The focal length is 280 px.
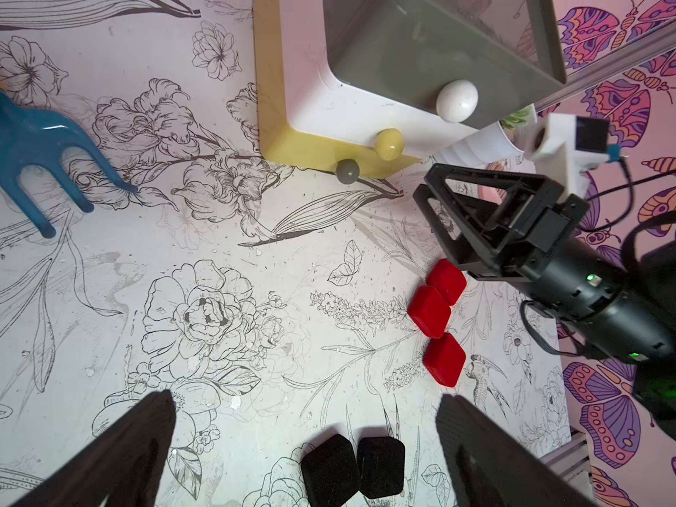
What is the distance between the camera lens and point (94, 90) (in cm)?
23.7

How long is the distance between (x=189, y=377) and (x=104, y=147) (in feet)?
0.706

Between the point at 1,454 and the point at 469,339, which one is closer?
the point at 1,454

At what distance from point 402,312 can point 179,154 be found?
1.115ft

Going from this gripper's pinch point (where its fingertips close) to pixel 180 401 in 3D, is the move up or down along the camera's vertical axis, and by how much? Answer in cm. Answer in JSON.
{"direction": "down", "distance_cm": 7.9}

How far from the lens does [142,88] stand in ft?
0.857

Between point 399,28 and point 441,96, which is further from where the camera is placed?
point 441,96

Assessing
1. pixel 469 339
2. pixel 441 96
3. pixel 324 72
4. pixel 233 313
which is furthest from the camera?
pixel 469 339

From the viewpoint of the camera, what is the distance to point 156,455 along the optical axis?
0.081 meters

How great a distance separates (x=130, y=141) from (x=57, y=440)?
24.3 cm

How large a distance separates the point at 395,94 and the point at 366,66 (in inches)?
1.62

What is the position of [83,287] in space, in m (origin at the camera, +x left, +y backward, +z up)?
(0.215, -0.218, -0.027)

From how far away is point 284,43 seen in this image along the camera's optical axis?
0.270 meters

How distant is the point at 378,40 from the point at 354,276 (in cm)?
24.9

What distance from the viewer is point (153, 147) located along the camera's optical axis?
0.261 m

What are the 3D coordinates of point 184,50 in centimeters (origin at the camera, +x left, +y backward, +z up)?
(16.8, -28.9, 20.7)

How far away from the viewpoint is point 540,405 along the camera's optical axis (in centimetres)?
60.2

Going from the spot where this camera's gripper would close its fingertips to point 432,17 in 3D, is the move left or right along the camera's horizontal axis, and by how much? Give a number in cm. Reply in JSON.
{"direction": "right", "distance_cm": 6.6}

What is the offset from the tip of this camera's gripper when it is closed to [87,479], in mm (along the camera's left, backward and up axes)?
(42, 41, 4)

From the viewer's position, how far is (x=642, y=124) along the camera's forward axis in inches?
25.52

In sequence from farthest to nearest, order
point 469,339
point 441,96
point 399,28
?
point 469,339 → point 441,96 → point 399,28

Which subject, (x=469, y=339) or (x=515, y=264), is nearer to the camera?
(x=515, y=264)

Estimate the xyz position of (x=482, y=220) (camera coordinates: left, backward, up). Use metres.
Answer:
(-0.109, -0.232, 0.024)

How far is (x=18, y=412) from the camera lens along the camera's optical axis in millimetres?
188

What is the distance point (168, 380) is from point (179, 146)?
0.214 meters

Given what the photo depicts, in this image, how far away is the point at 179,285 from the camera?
10.21 inches

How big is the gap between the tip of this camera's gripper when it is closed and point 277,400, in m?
0.235
